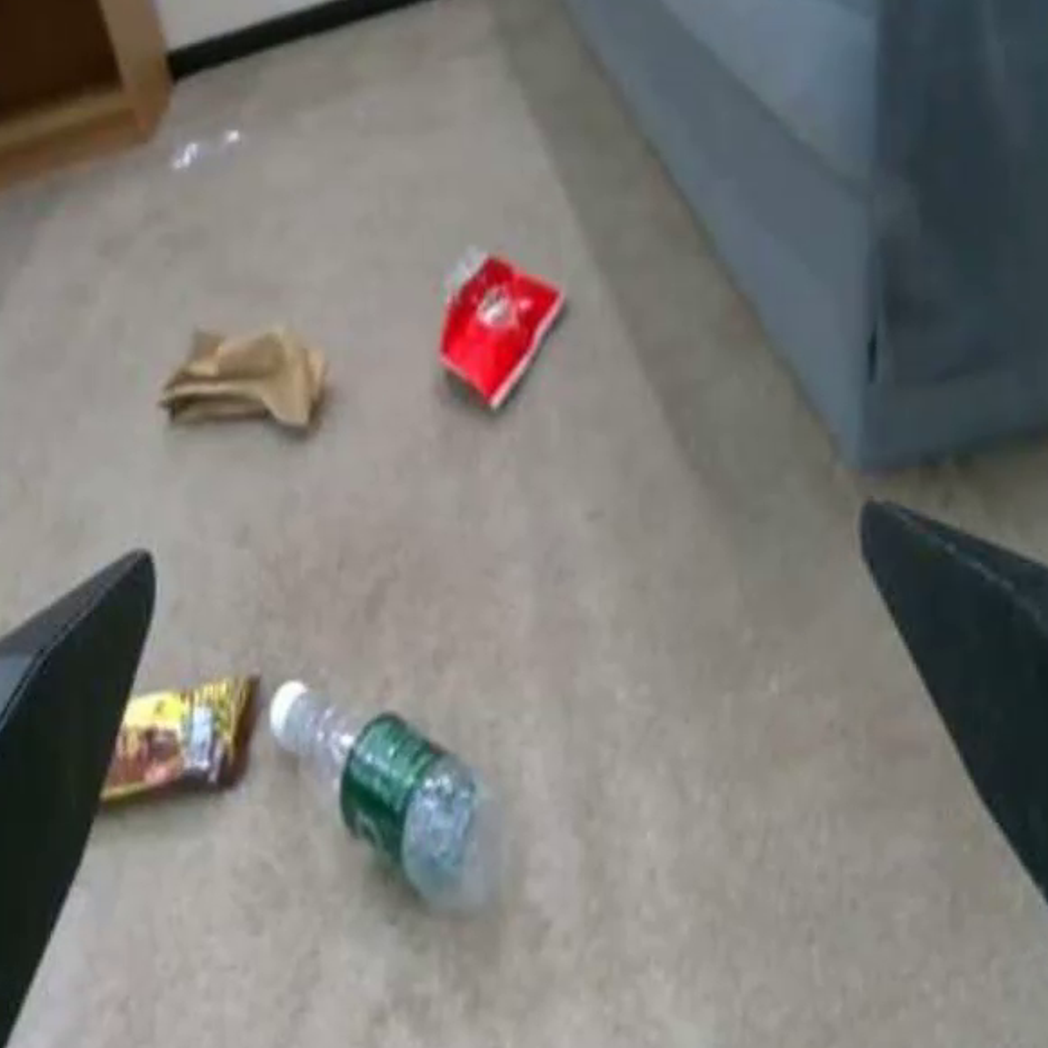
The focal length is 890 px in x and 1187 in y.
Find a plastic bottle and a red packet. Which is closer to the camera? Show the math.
Plastic bottle: at (413, 801), depth ≈ 47.8 cm
Red packet: at (504, 311), depth ≈ 87.5 cm
Compare the depths: 47.8 < 87.5
Answer: plastic bottle
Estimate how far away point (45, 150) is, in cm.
167.4
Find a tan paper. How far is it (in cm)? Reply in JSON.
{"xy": [269, 374], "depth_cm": 87.8}
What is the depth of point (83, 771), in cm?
10.0
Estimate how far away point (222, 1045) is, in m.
0.480
